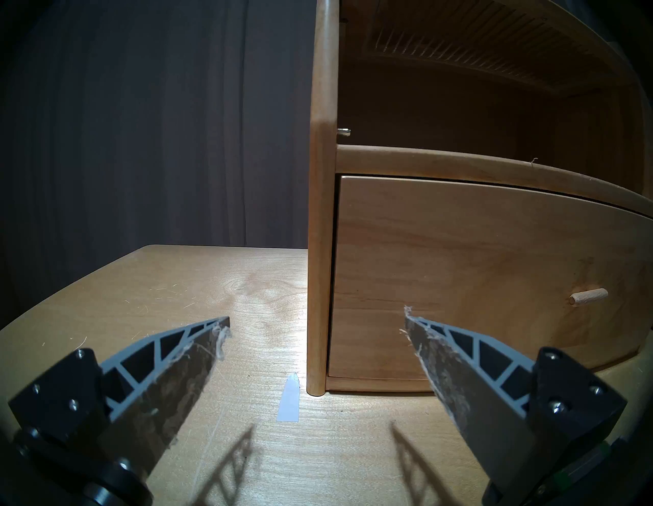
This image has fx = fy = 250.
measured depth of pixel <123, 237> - 839 millimeters
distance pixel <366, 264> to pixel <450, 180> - 68 millimeters
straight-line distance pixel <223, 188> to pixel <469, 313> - 772 millimeters
